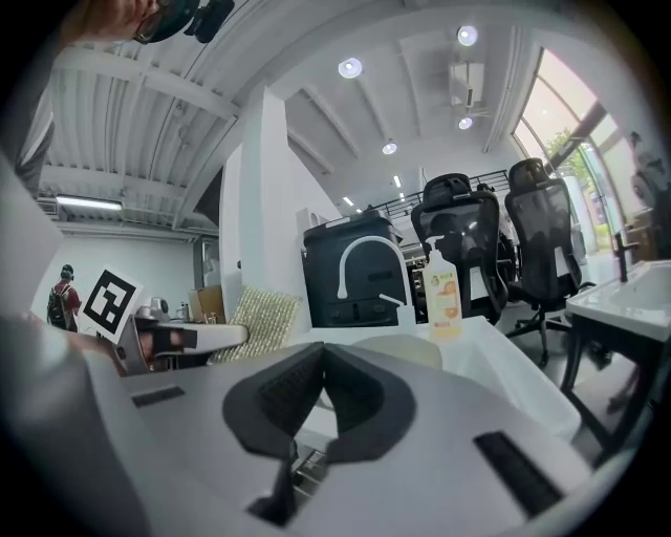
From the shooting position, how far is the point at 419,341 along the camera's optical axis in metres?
0.375

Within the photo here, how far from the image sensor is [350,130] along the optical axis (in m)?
4.154

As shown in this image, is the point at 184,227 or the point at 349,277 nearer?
the point at 349,277

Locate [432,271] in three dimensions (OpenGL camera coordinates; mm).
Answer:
(295, -12, -404)

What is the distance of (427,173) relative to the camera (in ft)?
14.600

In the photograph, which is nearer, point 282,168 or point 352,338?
point 352,338

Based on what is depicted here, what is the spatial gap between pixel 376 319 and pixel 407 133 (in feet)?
20.699

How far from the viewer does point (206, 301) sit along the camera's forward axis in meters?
1.186

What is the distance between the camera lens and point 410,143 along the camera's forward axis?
4330 mm

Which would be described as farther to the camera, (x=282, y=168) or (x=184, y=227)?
(x=184, y=227)

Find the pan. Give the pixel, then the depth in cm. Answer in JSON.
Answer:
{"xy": [404, 350], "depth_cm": 40.9}

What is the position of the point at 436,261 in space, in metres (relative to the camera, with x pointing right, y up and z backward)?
(0.314, 0.015, -0.408)

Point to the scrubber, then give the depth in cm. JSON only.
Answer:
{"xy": [255, 321], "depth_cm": 18.4}

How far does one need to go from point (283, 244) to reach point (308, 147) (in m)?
5.594

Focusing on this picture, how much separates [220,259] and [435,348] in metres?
1.662

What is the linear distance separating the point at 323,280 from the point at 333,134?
5631mm

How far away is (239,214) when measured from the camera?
73.0cm

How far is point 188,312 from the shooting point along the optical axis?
1366mm

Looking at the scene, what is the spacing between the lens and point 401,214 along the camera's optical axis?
534.1 centimetres
